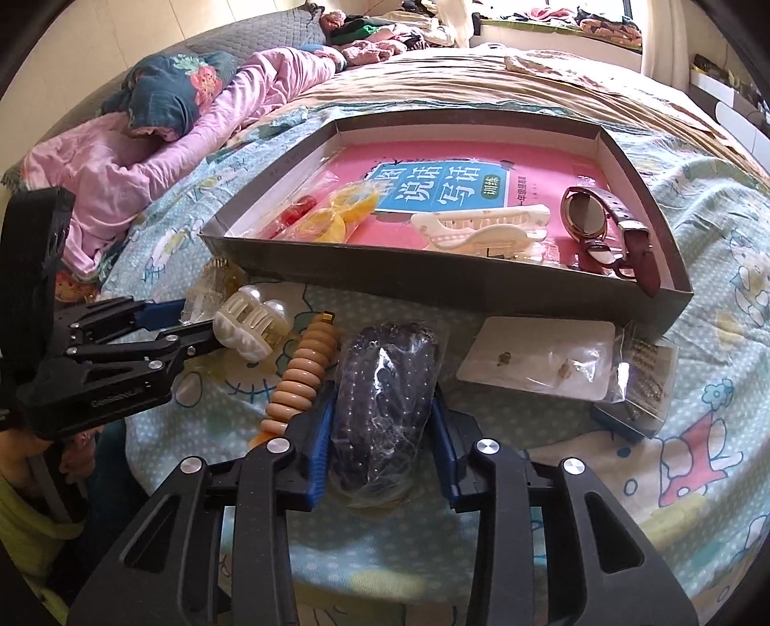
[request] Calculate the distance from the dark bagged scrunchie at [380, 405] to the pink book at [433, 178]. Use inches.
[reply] 7.4 inches.
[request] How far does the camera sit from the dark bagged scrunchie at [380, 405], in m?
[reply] 0.098 metres.
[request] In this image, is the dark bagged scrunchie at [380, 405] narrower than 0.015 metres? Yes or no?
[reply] No.
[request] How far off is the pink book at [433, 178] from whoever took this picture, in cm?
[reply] 21.5 centimetres.
